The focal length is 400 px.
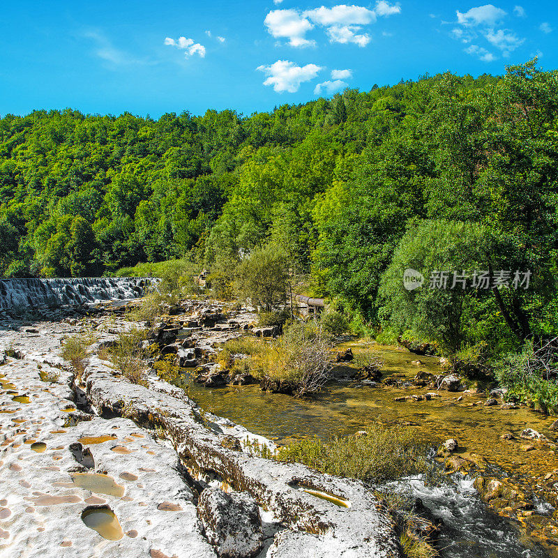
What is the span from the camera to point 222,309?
34.7 metres

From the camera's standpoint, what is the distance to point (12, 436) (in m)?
6.65

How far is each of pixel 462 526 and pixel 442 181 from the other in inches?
514

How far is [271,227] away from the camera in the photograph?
50.0 metres

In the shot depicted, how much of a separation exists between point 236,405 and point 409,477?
631 centimetres

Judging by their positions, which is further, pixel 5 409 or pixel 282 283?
pixel 282 283

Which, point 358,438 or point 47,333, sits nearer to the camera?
point 358,438

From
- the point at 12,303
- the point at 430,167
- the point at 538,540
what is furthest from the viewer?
the point at 12,303

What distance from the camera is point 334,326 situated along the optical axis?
2369 cm

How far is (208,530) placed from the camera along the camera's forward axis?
4.45m

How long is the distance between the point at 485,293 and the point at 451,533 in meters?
10.1

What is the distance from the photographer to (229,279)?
42375 millimetres

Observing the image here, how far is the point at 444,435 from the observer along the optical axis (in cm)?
1030

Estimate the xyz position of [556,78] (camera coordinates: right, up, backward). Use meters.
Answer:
(9.75, 7.05, -13.89)

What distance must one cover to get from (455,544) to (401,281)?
988 cm

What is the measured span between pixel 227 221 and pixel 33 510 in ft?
201

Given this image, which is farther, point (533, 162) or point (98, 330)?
point (98, 330)

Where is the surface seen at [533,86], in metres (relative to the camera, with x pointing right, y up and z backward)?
(9.05, 6.85, -14.03)

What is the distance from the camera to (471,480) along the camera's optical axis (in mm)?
8039

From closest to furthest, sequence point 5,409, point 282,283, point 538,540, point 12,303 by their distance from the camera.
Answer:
point 538,540 < point 5,409 < point 282,283 < point 12,303

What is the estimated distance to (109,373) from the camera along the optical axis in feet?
37.3

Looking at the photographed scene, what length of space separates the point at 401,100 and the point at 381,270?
67.2 metres

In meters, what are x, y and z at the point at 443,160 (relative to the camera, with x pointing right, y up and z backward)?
(6.82, 4.91, -16.41)
